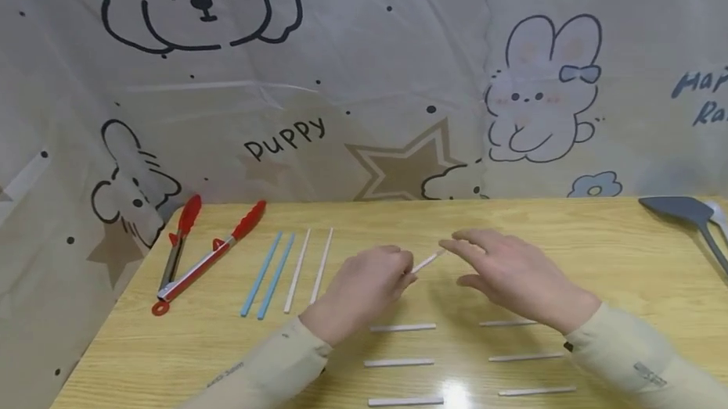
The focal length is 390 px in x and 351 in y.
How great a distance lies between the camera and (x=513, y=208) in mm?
663

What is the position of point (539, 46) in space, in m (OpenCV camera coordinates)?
(0.227, -0.228, 0.479)

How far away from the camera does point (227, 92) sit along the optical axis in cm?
55.6

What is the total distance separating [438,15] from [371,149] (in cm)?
23.2

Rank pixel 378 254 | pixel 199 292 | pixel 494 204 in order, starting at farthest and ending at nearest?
pixel 494 204
pixel 199 292
pixel 378 254

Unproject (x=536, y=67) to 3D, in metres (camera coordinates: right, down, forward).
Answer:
(0.234, -0.207, 0.503)

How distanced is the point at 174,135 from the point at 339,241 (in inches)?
12.48

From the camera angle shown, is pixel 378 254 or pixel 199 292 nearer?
pixel 378 254

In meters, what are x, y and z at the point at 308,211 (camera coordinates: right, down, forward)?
(-0.099, 0.015, 0.705)

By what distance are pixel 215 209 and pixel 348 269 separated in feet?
1.383

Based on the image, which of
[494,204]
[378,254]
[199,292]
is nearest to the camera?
[378,254]

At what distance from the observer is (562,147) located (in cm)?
59.1

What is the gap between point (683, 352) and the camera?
454 millimetres

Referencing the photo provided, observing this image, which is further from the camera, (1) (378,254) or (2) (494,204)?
(2) (494,204)

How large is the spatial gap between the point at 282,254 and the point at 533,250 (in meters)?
0.388

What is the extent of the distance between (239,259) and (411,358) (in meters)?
0.319

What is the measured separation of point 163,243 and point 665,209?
84.7cm

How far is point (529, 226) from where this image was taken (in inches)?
24.53

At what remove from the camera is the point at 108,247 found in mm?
574

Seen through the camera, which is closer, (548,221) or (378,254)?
(378,254)

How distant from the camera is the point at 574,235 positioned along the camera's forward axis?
60.1cm

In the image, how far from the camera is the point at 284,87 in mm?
538

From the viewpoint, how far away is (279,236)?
0.663 m
